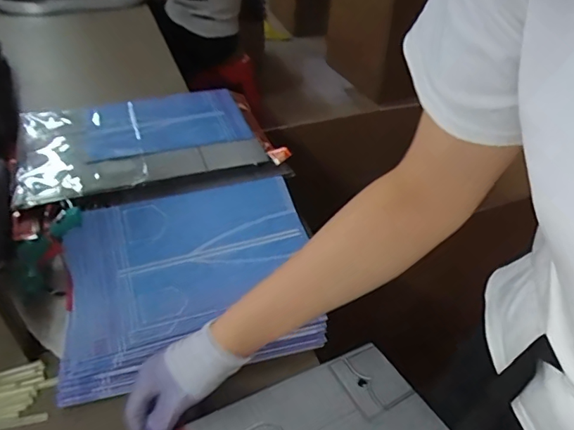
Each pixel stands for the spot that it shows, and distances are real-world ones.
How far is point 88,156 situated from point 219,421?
52.3 centimetres

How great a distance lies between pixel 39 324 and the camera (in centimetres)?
58.0

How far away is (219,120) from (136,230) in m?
0.329

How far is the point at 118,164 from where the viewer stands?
31.47 inches

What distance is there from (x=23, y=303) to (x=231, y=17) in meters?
1.671

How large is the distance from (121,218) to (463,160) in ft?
1.511

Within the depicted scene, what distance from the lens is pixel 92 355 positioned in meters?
0.495

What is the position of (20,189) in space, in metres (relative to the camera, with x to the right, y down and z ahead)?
(-0.402, -0.039, 0.747)

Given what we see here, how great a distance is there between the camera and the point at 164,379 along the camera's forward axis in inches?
16.96

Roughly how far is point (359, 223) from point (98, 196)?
479 mm

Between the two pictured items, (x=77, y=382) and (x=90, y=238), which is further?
(x=90, y=238)

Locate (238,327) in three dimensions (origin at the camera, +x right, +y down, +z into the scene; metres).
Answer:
(-0.042, 0.099, 0.421)

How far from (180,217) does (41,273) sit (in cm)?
18.3

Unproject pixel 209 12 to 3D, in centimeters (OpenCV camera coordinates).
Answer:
(-29.1, -77.0, 183.6)

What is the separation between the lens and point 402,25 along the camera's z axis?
2689 mm

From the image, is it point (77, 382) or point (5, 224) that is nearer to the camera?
point (77, 382)

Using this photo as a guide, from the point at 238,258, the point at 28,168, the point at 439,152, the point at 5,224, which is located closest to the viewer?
the point at 439,152

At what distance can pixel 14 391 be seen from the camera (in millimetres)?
517

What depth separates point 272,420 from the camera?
479mm

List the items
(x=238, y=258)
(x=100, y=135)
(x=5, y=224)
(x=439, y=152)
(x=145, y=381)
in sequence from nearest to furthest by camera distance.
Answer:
1. (x=439, y=152)
2. (x=145, y=381)
3. (x=238, y=258)
4. (x=5, y=224)
5. (x=100, y=135)

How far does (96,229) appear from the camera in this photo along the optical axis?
0.639 m

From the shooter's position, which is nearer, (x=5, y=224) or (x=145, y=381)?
(x=145, y=381)

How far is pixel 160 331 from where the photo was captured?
0.523 meters
